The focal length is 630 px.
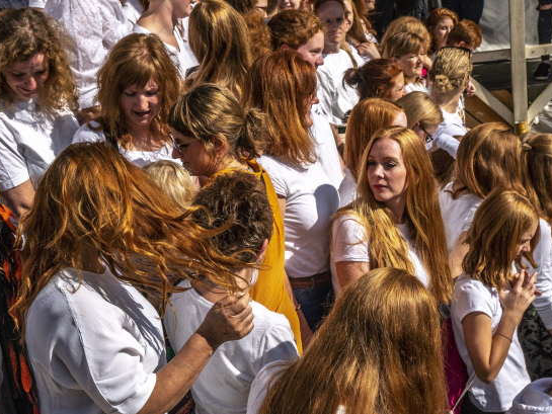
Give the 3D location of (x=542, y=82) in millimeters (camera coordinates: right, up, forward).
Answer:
(3647, 1706, 8646)

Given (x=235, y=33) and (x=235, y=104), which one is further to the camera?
(x=235, y=33)

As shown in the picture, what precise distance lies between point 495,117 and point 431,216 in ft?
19.4

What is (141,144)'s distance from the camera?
3.20 m

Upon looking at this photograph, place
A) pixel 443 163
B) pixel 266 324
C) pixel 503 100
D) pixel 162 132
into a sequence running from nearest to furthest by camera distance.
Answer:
pixel 266 324 → pixel 162 132 → pixel 443 163 → pixel 503 100

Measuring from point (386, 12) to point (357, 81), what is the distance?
13.1 feet

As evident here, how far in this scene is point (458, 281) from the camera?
9.19 ft

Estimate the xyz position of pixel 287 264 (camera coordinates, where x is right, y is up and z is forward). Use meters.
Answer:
(0.05, -0.27, 3.01)

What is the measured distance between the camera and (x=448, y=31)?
712 centimetres

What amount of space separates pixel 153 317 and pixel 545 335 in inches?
91.8

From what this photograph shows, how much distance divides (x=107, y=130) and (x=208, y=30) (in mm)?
912

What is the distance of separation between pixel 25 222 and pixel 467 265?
1859mm

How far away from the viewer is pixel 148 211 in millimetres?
1759

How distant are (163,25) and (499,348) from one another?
2.78 metres

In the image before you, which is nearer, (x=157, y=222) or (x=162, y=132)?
(x=157, y=222)

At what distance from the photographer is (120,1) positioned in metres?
4.39

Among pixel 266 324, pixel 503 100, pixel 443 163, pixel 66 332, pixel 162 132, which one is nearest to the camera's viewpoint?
pixel 66 332

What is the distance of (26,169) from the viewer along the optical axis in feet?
9.78

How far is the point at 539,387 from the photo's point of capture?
2.32 m

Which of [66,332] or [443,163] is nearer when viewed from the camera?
[66,332]

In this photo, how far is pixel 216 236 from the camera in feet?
6.42

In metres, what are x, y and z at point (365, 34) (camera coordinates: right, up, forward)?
(0.89, 1.72, 6.30)

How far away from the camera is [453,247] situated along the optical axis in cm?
335
